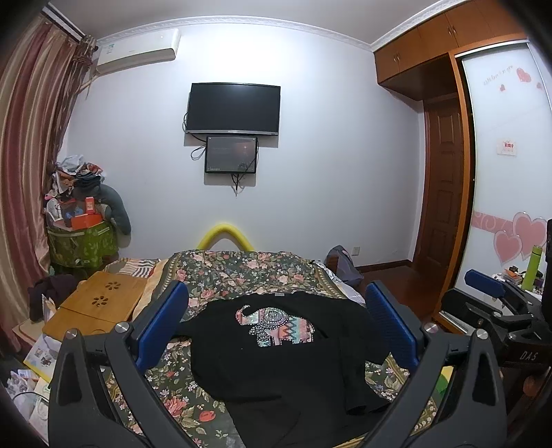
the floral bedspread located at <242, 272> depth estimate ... 93.5 centimetres.
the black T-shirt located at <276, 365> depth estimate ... 34.4 centimetres.
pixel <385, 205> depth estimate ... 201.1 centimetres.
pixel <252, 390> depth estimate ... 27.2 centimetres.
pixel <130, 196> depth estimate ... 146.5 centimetres.
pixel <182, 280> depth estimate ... 79.5 centimetres.
